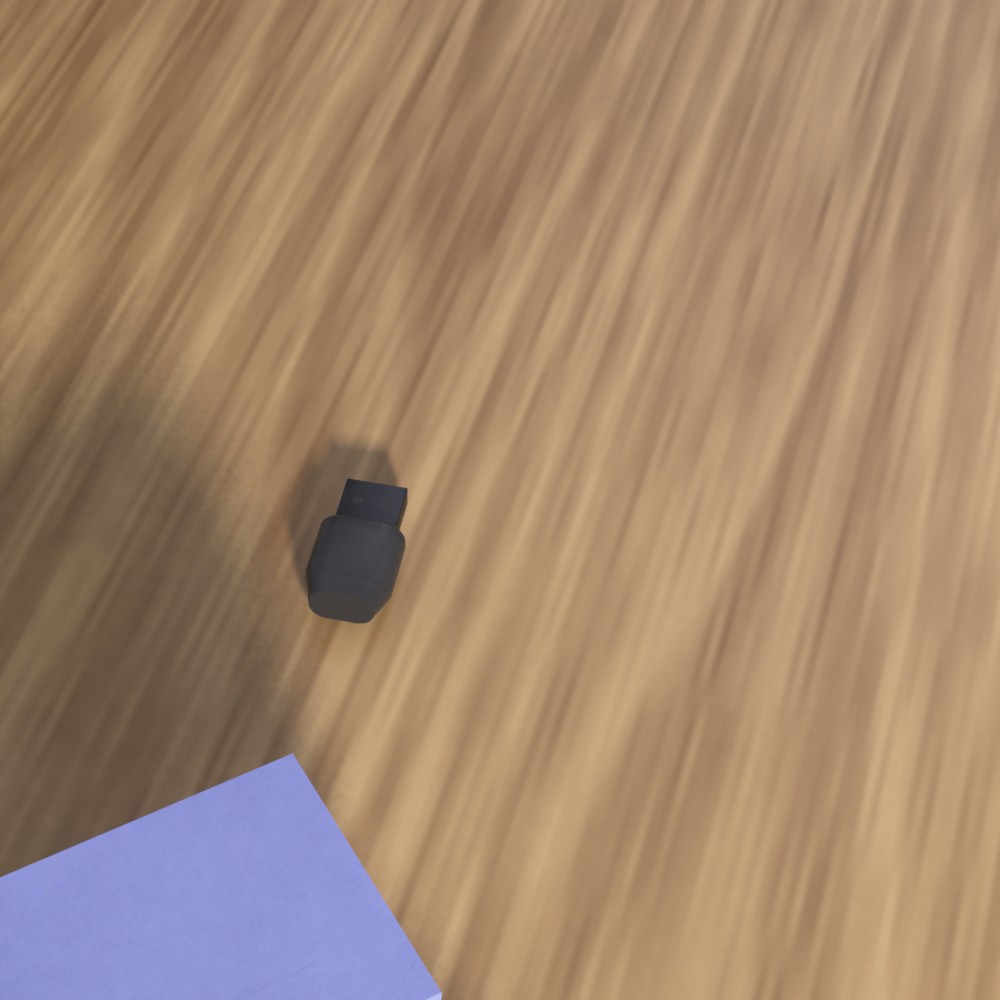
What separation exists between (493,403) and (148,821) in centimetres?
16.8

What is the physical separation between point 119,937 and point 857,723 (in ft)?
0.53

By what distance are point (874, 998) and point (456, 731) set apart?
88mm

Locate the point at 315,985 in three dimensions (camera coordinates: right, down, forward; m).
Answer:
(-0.025, 0.066, 0.328)

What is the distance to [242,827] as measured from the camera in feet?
1.13

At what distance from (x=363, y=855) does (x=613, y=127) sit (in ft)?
0.68

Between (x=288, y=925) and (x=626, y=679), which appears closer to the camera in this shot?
(x=288, y=925)

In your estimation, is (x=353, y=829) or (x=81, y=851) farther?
(x=353, y=829)

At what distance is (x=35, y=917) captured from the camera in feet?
1.09

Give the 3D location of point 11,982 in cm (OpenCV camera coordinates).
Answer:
(-6.6, 6.5, 32.7)

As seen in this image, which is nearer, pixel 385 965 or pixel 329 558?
pixel 385 965

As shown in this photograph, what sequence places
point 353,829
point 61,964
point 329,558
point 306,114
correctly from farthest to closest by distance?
point 306,114, point 329,558, point 353,829, point 61,964

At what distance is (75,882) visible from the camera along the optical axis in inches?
13.30

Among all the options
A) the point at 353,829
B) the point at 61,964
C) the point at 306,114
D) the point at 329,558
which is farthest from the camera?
the point at 306,114

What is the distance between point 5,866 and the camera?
0.41 meters

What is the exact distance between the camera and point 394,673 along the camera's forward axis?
0.44 m

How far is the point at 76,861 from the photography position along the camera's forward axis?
340 mm

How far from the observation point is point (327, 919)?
0.34 metres

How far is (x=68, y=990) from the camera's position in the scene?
12.84 inches

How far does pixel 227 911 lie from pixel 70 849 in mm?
25

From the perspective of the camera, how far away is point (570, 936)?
1.332 ft

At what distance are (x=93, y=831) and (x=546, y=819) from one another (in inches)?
3.10

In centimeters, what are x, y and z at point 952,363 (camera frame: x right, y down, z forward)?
(9.5, -2.9, 50.3)
